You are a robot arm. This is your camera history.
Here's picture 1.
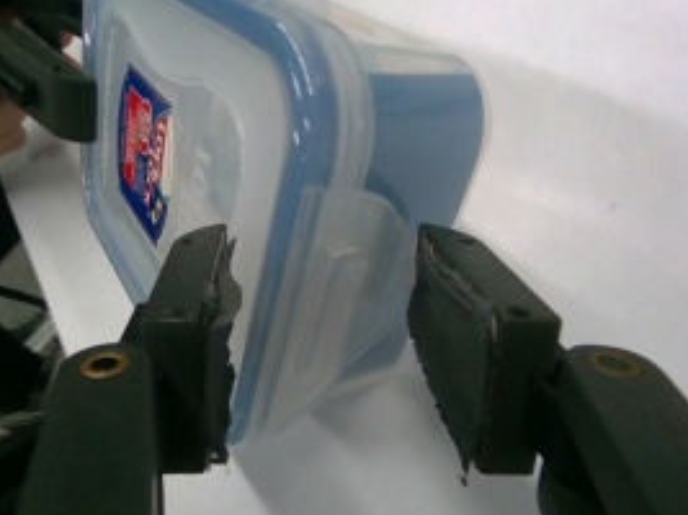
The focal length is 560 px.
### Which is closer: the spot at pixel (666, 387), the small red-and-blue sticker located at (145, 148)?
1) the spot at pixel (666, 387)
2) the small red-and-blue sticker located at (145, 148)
1

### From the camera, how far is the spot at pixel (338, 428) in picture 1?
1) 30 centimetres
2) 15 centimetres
2

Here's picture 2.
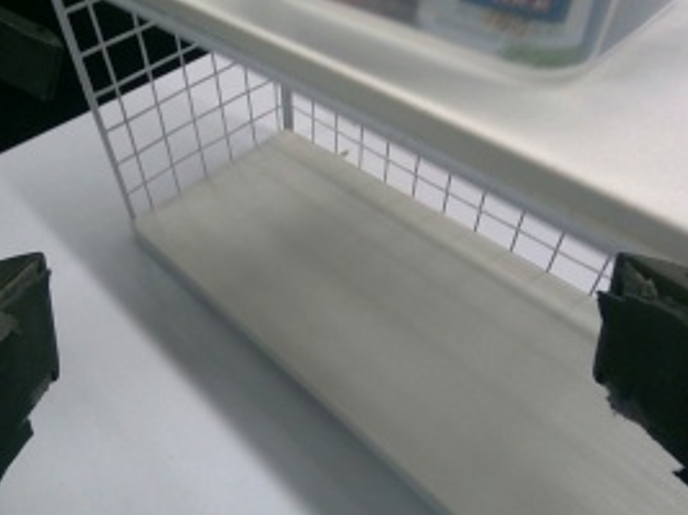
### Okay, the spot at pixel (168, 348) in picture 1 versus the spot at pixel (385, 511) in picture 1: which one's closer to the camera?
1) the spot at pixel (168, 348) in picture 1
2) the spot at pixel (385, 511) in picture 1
1

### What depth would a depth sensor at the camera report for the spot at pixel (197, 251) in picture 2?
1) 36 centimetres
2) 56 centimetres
1

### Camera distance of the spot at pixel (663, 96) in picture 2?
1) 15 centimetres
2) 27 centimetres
1

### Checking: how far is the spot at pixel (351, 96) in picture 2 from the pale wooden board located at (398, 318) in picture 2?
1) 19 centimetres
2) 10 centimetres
1

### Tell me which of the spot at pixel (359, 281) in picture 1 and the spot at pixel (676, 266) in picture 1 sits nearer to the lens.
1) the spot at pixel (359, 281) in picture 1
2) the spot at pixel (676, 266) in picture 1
1

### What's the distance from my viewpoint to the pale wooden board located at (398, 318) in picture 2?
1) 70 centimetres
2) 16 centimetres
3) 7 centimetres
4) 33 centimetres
4

